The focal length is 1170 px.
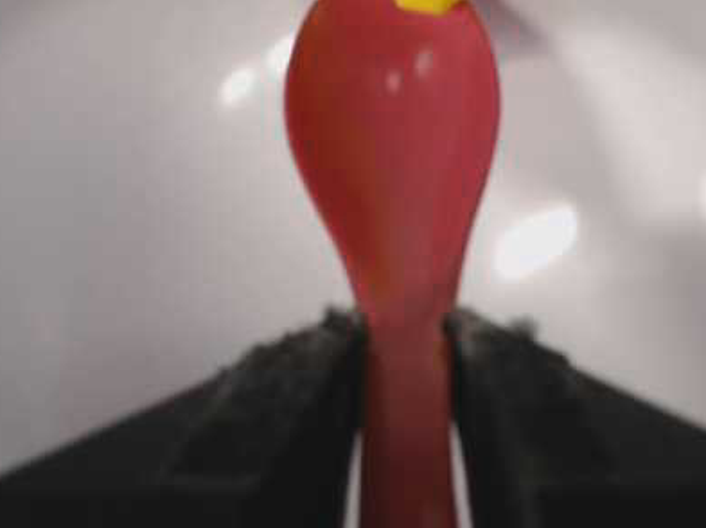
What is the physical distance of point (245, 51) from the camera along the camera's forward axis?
0.786 feet

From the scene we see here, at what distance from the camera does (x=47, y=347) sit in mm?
227

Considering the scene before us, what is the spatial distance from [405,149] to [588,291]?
0.072m

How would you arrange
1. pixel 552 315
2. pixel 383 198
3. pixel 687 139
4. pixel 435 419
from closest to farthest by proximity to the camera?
pixel 435 419 < pixel 383 198 < pixel 687 139 < pixel 552 315

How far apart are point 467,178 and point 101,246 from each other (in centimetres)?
9.0

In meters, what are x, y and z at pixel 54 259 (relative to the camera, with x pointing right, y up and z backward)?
(-0.058, 0.001, -0.230)

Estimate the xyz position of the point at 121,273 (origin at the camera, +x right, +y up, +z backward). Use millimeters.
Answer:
(-47, -2, -240)

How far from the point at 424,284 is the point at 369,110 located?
33 millimetres

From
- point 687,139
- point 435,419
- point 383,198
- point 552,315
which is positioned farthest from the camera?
point 552,315

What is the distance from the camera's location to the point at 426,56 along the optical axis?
0.619ft

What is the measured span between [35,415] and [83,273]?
30mm

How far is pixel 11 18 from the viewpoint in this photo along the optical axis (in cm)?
20.9

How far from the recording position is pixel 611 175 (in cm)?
22.8

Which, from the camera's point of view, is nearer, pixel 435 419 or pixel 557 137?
pixel 435 419

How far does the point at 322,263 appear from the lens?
0.250m

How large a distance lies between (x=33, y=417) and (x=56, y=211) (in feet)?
0.131

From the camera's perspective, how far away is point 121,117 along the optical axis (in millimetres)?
236

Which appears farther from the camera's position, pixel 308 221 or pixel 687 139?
pixel 308 221

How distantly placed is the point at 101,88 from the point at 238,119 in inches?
1.12

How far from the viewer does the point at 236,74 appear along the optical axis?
241 mm

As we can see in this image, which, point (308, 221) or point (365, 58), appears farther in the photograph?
point (308, 221)

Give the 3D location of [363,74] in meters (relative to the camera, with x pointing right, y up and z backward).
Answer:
(0.002, 0.030, -0.188)

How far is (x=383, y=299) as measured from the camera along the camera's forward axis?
0.553 ft
